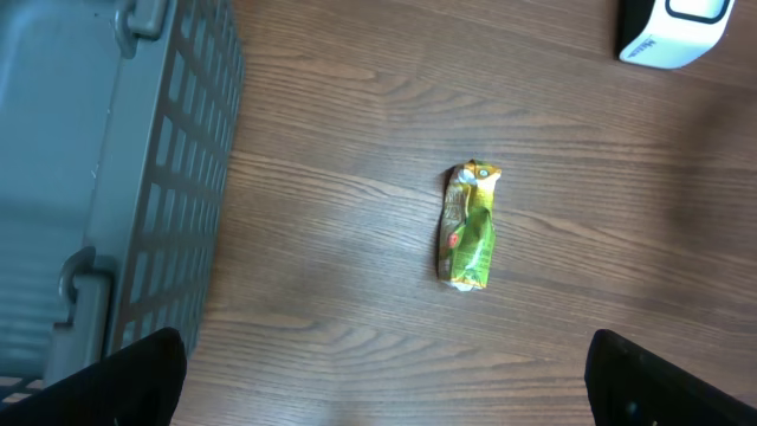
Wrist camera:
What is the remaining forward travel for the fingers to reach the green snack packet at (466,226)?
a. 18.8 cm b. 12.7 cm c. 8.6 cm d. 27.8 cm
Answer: d
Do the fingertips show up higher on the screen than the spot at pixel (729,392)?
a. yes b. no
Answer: a
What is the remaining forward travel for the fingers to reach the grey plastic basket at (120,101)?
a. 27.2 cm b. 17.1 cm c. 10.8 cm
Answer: c
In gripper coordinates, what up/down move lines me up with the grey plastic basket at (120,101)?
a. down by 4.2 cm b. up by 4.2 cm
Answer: b
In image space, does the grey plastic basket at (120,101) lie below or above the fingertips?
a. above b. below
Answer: a
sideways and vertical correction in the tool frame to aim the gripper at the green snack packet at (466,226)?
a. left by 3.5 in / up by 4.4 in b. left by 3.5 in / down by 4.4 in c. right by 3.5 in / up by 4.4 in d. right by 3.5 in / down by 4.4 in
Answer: d
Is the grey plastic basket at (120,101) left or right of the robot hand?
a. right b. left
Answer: b
